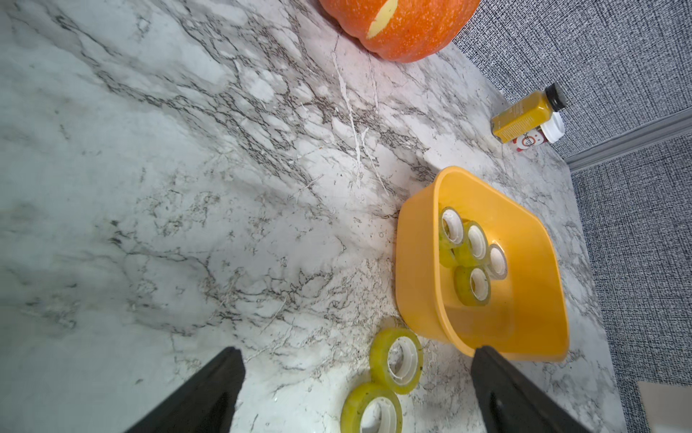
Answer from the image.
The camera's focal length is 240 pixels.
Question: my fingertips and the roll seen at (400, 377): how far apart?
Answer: Around 13.8 cm

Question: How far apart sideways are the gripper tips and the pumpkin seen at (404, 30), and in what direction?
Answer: Right 5.3 cm

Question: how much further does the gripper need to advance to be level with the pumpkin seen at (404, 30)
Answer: Around 23.8 cm

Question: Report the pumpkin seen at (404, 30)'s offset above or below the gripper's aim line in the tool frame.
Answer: Up 13.8 cm

